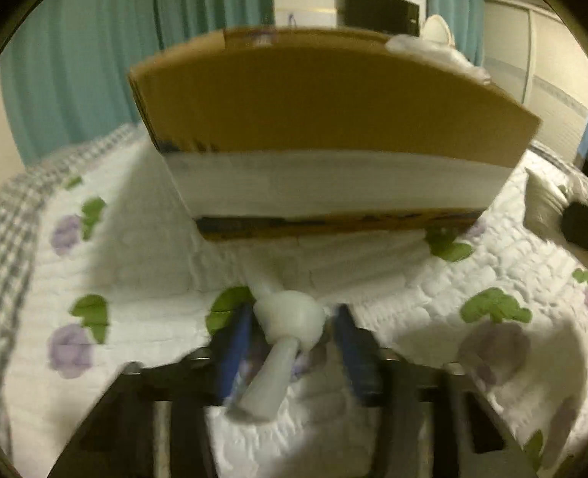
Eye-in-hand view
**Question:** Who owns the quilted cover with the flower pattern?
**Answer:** Can't tell from the photo

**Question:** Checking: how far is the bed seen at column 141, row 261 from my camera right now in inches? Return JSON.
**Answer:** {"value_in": 4.3}

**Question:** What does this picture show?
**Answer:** A dark gripper reaches toward a white knotted item on a quilted, flower-patterned cover, with a large tan-and-white box behind it.

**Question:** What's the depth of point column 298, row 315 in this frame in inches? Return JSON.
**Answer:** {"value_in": 3.5}

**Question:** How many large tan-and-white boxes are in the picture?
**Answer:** One

